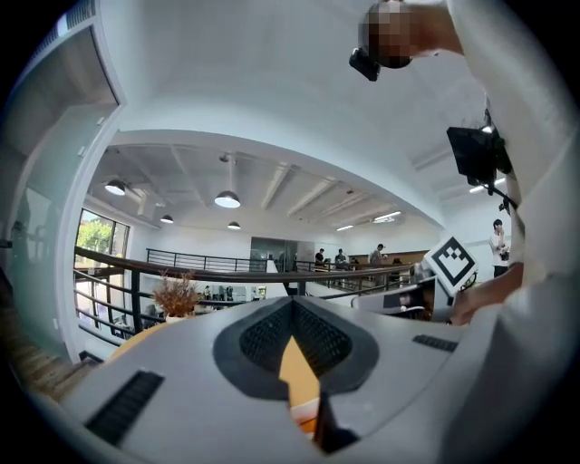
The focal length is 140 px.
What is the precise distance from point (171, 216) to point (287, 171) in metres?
4.742

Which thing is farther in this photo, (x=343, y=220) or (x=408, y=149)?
(x=343, y=220)

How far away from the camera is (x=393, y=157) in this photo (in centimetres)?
213.5

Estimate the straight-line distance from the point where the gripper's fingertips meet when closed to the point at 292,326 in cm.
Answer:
2.9

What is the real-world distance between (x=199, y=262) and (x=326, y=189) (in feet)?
17.552

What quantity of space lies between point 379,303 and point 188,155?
4.055 m

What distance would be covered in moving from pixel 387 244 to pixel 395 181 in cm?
373.5

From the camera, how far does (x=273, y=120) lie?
120.5 cm

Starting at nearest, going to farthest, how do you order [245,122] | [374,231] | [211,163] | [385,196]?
[245,122] < [385,196] < [211,163] < [374,231]

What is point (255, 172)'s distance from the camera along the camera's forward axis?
11.964 feet

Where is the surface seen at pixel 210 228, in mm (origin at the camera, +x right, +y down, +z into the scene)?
(-3161, -56, 4970)

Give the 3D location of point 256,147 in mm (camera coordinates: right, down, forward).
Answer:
(-308, -764, 1124)

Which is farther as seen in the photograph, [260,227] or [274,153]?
[260,227]

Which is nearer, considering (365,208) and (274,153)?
(274,153)

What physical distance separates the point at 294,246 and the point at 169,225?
5.219 m

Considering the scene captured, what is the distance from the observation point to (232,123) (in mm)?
1023

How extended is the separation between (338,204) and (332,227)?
1.697 metres

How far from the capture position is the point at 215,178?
361.4 centimetres

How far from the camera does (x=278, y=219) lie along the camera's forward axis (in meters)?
5.809

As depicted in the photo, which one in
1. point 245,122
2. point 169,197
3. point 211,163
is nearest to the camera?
point 245,122

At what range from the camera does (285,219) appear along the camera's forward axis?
5886 millimetres

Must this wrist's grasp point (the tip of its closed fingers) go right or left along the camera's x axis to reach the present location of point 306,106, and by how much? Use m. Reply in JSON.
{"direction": "right", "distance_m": 0.217}

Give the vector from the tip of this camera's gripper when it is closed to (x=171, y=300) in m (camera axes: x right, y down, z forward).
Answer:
(-0.459, 0.214, 0.278)

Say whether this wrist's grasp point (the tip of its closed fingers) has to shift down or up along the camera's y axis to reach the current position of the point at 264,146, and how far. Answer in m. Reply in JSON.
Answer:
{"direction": "up", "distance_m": 0.818}

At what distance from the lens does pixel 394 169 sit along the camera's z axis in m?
2.004

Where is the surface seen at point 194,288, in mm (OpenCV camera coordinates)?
(-405, 247, 481)

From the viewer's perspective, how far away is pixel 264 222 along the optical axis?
18.459 ft
